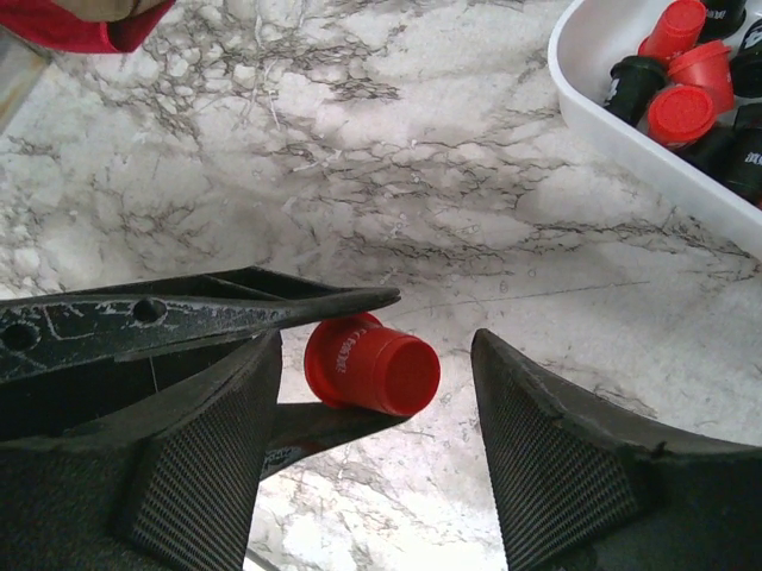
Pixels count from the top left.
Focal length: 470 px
The arm's lateral step to align the jaws with the white container at <597, 32> is 156 mm to the right.
Measured from the camera, the white container at <597, 32> is 326 mm away.
